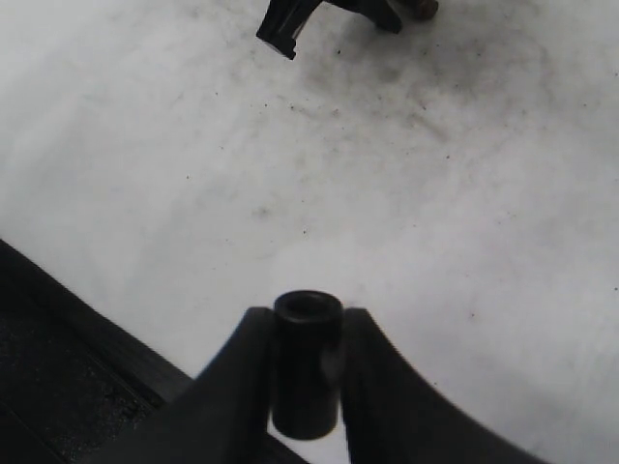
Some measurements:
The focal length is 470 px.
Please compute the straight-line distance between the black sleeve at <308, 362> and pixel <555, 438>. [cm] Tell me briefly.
Close to 23.6 cm.
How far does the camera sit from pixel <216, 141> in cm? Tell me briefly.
It's 35.8 cm away.
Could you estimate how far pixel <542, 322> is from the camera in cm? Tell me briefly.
It's 28.5 cm away.
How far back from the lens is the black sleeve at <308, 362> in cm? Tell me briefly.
Approximately 10.6 cm.
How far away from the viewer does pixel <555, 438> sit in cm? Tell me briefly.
The camera is 27.1 cm from pixel <555, 438>.
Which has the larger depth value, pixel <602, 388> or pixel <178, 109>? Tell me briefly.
I'd go with pixel <178, 109>.
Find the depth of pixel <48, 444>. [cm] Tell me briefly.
Somewhere near 33.7 cm.
